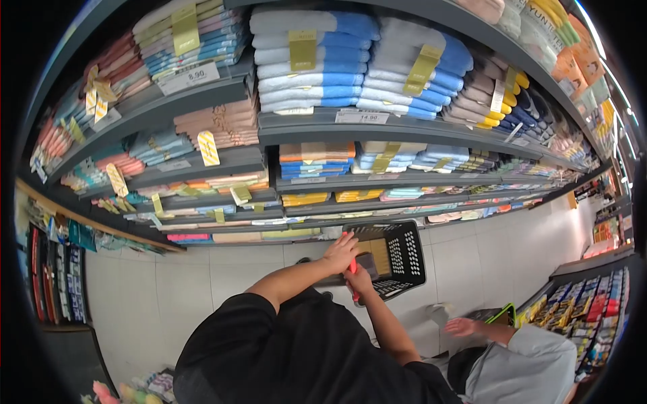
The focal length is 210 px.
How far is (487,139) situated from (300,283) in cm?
64.9

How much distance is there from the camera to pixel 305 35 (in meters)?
0.218

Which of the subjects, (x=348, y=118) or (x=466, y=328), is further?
(x=466, y=328)

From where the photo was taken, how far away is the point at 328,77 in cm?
30.6

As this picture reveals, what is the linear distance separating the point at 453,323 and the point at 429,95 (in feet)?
3.402

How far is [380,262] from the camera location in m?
1.562

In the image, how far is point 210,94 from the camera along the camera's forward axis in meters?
0.285

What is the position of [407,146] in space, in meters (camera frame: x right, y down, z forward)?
(0.211, -0.169, 0.536)

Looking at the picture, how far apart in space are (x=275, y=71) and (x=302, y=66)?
4.5cm

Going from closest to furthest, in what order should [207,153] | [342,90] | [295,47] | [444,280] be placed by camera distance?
[295,47] → [342,90] → [207,153] → [444,280]

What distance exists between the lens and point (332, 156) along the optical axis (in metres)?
0.525

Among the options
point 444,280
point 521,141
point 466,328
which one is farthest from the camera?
point 444,280

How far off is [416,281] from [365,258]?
41.7 cm

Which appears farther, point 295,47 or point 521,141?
point 521,141

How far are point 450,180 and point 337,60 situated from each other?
651 millimetres

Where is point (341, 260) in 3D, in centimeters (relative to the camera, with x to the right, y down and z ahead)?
(3.0, 16.3, 61.0)

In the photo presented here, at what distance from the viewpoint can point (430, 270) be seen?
1728 mm

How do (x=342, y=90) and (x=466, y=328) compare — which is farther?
(x=466, y=328)

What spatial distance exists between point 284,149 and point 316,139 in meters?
0.086

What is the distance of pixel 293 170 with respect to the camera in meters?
0.561

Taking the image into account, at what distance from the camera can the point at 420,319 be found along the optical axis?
1552mm

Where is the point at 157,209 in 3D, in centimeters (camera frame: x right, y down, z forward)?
(-65.5, 0.8, 57.5)

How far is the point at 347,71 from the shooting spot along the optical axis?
0.298 metres
